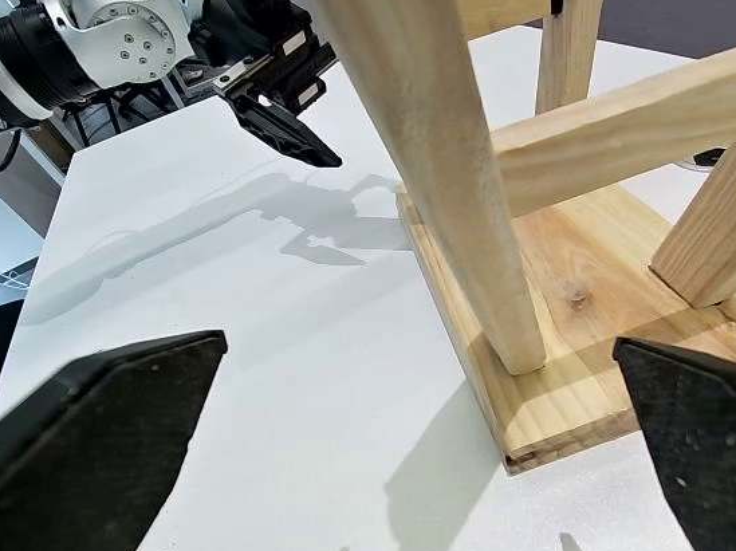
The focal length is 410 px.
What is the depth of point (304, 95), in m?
0.289
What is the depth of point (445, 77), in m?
0.084
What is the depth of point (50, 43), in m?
0.272
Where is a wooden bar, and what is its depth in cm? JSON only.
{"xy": [569, 38], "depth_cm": 24.2}
